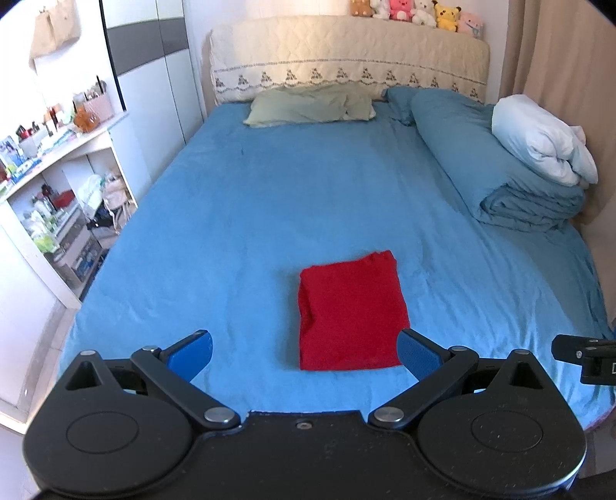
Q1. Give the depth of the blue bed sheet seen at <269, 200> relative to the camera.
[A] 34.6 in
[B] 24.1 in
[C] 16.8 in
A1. [A] 34.6 in

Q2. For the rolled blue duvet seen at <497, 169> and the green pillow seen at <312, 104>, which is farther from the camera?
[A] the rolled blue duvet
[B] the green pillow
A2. [B] the green pillow

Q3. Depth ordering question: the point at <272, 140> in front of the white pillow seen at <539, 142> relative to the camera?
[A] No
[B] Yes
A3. [A] No

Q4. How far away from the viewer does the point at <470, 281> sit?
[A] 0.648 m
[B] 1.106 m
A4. [A] 0.648 m

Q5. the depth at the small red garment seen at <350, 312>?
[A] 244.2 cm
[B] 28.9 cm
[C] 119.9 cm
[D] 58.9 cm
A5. [D] 58.9 cm

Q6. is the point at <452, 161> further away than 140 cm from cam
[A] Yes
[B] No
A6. [B] No

